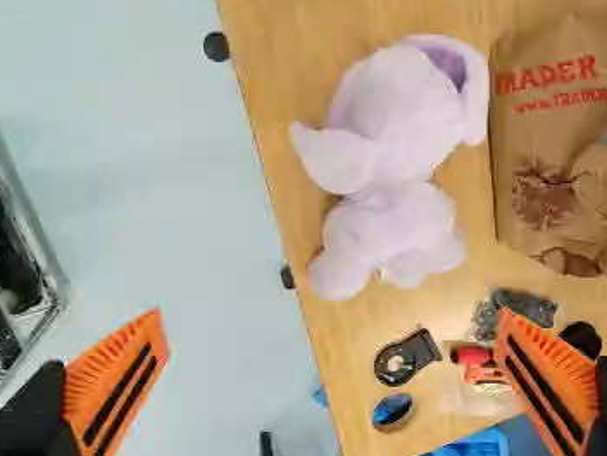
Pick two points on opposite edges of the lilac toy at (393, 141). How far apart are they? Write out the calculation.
Physical span ≈ 26.0 cm
Edges: (382, 47), (411, 287)
Span in the image = √((411 − 382)² + (287 − 47)²) = 242 px
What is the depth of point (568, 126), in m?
0.47
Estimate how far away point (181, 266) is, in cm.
115.6
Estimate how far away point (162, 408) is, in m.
1.27
